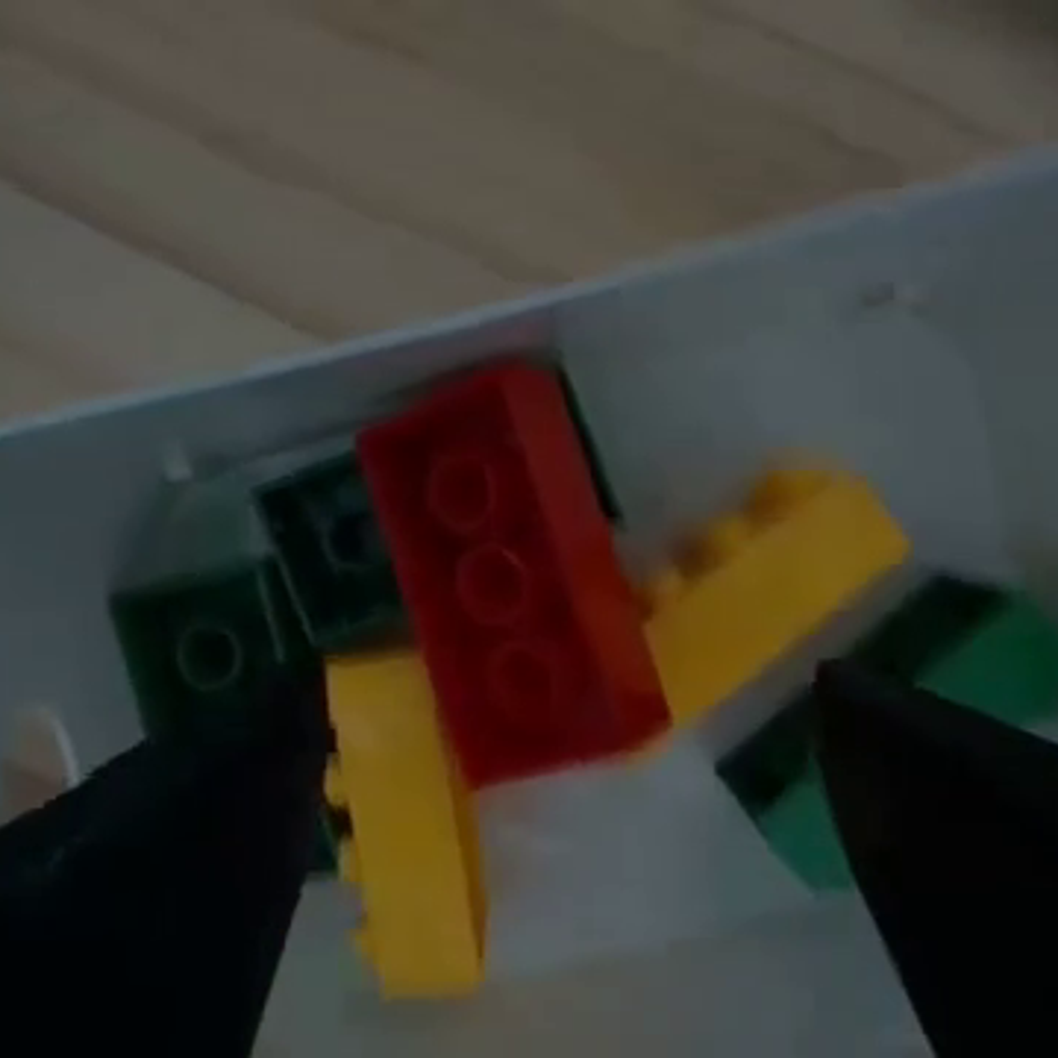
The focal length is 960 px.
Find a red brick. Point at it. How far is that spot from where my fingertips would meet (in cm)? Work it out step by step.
Where the fingertips would meet: pixel (579, 697), depth ≈ 10.9 cm
Red brick: pixel (509, 574), depth ≈ 15.8 cm
Ahead = object depth - fingertip depth = 15.8 - 10.9 = 4.9 cm
Right of the fingertips ≈ -0.7 cm
Down from the fingertips ≈ -1.2 cm
Total distance = sqrt(ahead^2 + right^2 + down^2) = sqrt(4.9^2 + (-0.7)^2 + (-1.2)^2) = 5.1 cm
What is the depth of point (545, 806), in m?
0.207
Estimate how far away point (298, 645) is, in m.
0.184
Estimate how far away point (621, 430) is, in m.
0.202
